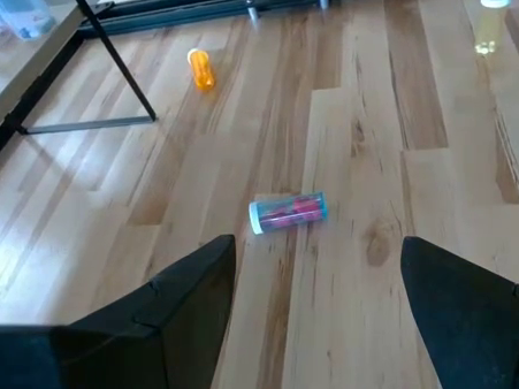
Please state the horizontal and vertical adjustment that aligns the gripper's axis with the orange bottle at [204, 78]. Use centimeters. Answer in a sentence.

I'd say 12.3 cm left and 2.6 cm up.

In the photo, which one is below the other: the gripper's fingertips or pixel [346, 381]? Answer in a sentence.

In the photo, pixel [346, 381] is below the gripper's fingertips.

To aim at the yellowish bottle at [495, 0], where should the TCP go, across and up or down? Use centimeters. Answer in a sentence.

Adjust 18.9 cm right and 10.6 cm up.

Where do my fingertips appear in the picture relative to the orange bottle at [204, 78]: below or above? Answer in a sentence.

In the picture, the fingertips are below the orange bottle at [204, 78].

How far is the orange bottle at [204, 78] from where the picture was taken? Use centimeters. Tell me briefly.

Approximately 47.0 cm.

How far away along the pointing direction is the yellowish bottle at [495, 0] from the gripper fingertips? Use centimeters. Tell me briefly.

The yellowish bottle at [495, 0]: 30.9 cm.

